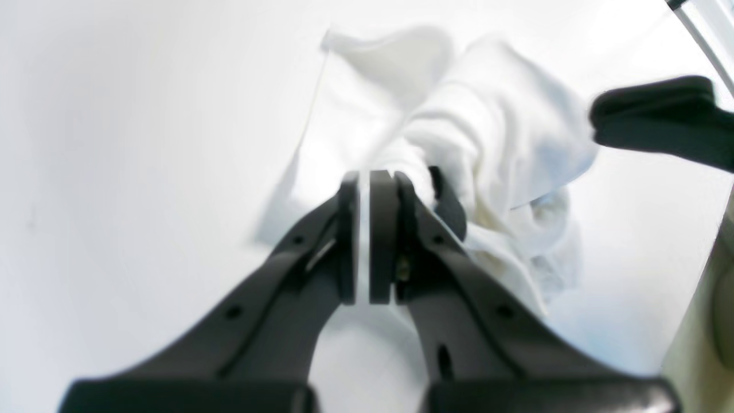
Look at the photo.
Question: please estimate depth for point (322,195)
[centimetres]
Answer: About 20.8 centimetres

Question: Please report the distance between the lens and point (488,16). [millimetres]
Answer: About 298 millimetres

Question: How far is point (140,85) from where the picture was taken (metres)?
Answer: About 0.195 metres

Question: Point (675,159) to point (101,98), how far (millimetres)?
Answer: About 494 millimetres

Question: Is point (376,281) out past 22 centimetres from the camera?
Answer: No

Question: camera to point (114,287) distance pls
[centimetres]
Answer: About 16.3 centimetres

